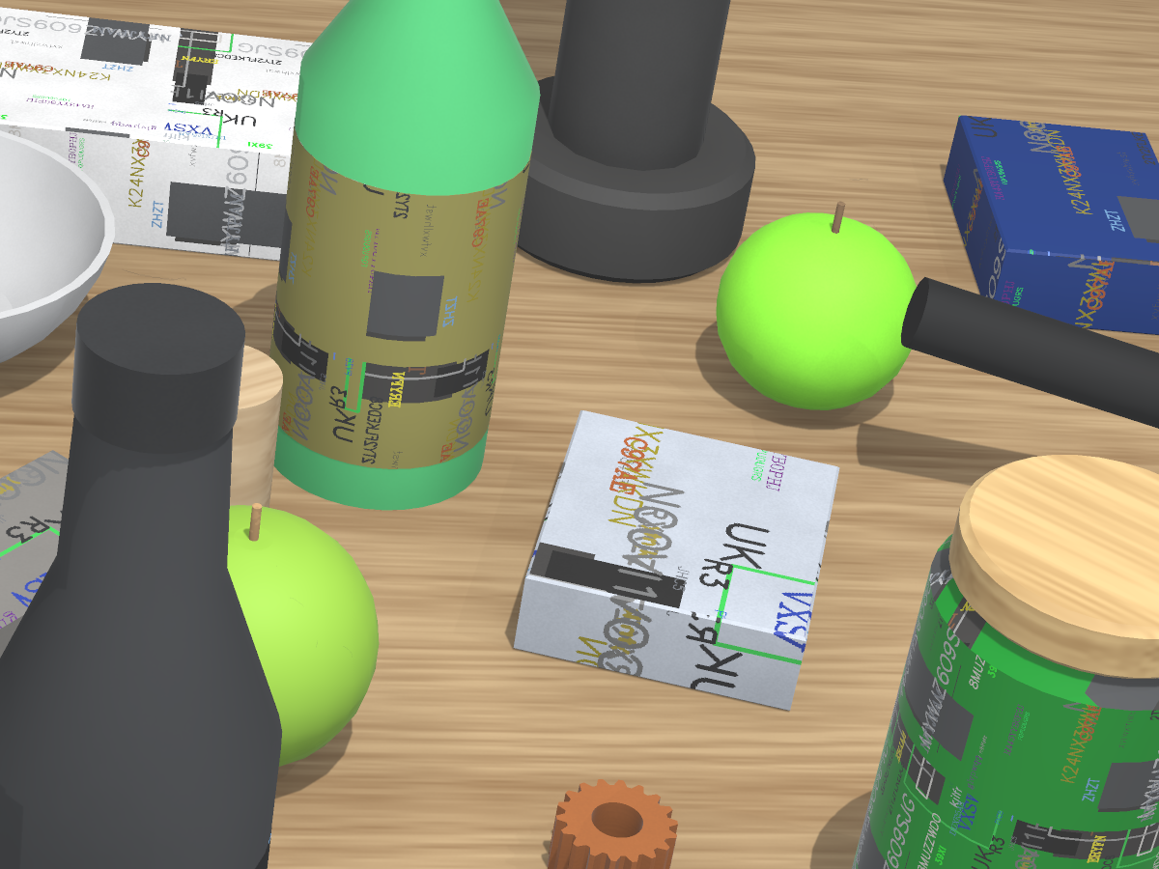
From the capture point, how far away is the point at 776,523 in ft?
2.908

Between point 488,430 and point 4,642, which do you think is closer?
point 4,642

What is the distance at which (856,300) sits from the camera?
95.0 cm

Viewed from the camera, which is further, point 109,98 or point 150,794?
point 109,98

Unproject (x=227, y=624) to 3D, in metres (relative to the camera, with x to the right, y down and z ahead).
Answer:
(-0.066, 0.036, 0.581)

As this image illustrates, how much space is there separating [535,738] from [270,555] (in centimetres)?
10.1

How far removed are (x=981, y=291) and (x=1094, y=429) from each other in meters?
0.080

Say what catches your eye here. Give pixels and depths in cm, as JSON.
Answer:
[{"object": "box", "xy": [1060, 219], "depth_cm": 105.6}]

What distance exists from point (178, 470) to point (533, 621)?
12.34 inches

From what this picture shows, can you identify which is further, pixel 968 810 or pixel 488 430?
pixel 488 430

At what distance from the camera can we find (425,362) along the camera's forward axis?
0.881m

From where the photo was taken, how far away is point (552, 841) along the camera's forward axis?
78.6 cm

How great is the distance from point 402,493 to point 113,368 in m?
0.370

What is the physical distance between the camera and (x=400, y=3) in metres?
0.837

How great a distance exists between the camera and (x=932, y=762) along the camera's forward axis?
2.367 feet

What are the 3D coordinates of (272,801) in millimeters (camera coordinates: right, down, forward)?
(-60, 72, 608)

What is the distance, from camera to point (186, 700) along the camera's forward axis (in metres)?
0.575

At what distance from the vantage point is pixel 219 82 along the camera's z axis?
1024 mm
